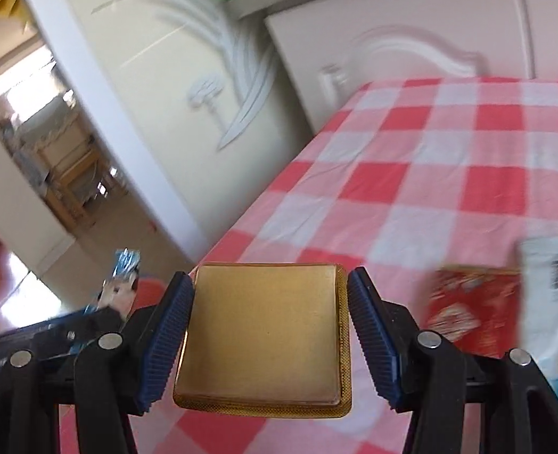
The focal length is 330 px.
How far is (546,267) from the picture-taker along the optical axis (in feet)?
0.469

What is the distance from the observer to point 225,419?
17.9cm

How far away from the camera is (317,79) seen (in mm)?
506

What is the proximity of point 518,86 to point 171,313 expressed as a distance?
0.415 metres

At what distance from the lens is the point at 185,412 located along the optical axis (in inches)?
7.56

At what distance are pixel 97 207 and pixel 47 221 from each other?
1.579 feet

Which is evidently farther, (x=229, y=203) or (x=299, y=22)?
(x=229, y=203)

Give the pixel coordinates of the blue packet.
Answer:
(123, 277)

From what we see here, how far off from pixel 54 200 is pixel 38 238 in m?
0.313

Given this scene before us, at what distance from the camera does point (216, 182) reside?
0.585 meters

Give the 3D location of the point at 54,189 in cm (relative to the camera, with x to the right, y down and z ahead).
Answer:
(-164.1, -23.4, 196.9)

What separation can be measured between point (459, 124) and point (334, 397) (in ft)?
0.979

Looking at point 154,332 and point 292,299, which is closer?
point 154,332

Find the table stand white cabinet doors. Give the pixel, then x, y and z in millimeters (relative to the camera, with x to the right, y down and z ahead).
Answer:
(435, 22), at (203, -253, 319)

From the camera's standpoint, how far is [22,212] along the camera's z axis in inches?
69.14

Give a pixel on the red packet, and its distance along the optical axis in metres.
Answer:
(472, 315), 0.145 metres

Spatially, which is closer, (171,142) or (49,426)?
(49,426)

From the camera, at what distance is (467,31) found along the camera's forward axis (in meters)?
0.301

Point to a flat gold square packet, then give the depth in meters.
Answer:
(262, 339), 0.114 meters

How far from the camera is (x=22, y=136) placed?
5.184 feet

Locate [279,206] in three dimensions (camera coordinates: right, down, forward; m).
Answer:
(0.000, -0.020, 0.319)
